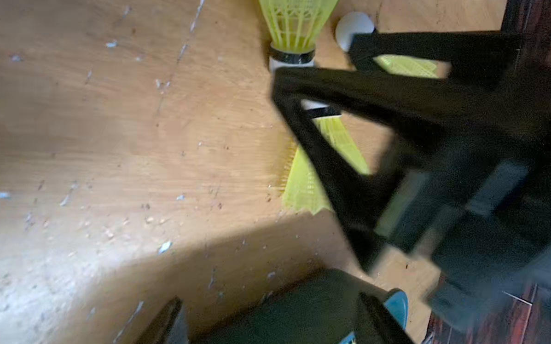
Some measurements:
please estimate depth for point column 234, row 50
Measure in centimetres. 16.7 cm
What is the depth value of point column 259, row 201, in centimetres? 21.6 cm
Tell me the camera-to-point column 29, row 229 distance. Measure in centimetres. 12.0 cm
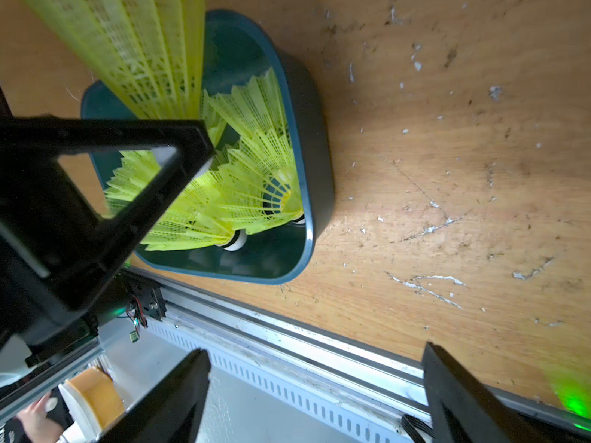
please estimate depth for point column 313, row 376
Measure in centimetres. 29.2 cm
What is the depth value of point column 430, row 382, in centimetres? 8.9 cm
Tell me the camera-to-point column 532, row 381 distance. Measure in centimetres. 17.3 cm
